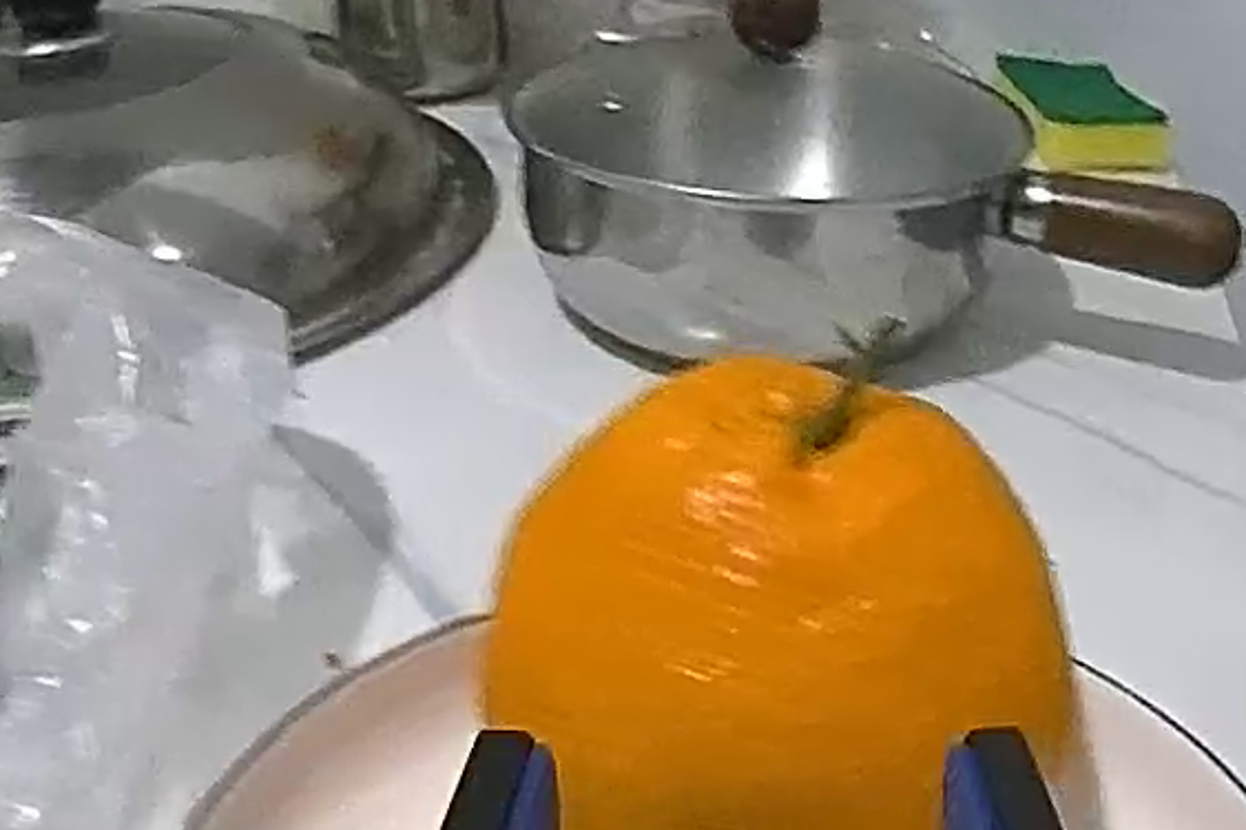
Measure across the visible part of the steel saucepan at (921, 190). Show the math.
Physical size ~ 19.5 cm
Endpoints: (524, 197), (1168, 187)
Apparent size = sqrt((1168 - 524)**2 + (197 - 187)**2) = 644 px
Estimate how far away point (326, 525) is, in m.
0.331
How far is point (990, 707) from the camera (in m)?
0.184
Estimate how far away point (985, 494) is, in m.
0.197
